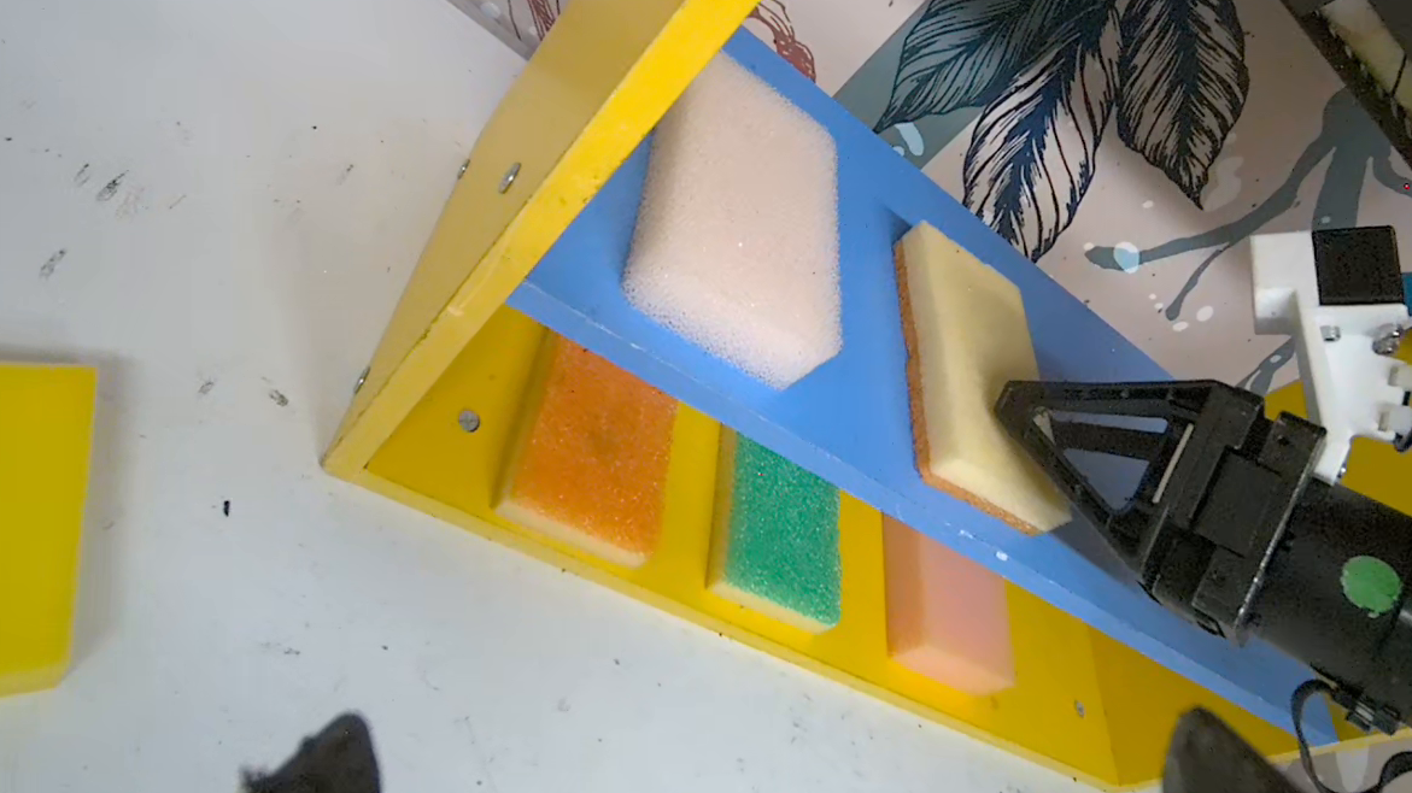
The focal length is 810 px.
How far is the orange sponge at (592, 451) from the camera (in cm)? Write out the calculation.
True size ≈ 7.0 cm
Opposite edges: (517, 428), (667, 474)
Apparent size = sqrt((667 - 517)^2 + (474 - 428)^2) = 157 px
Distance = focal length * true size / apparent size = 810 * 7.0 / 157 = 36.1 cm
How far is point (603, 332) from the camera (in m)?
0.247
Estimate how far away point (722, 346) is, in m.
0.265
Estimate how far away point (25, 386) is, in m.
0.246
